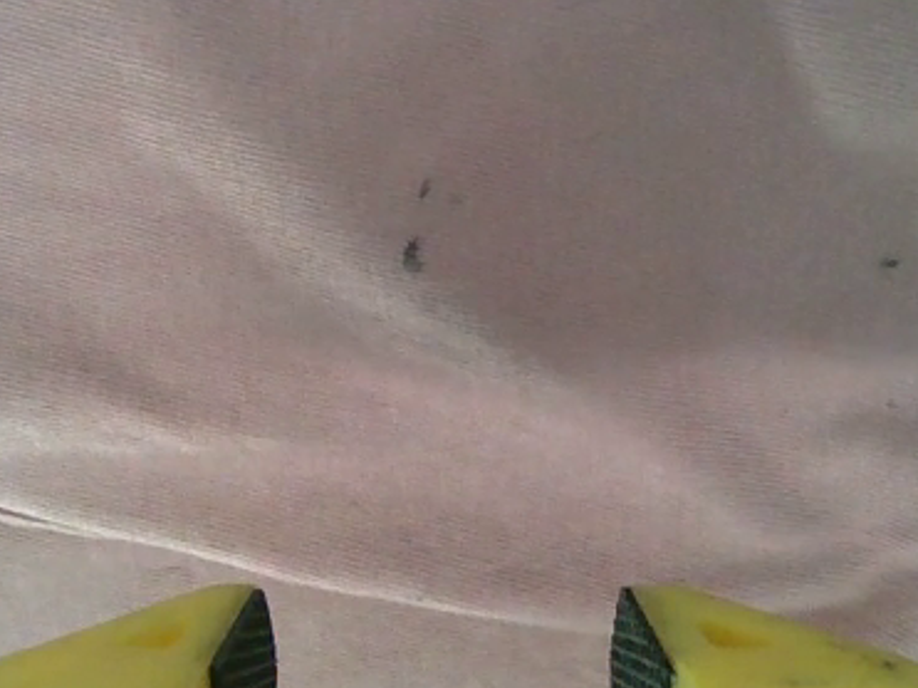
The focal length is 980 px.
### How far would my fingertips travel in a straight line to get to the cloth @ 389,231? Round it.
6 centimetres

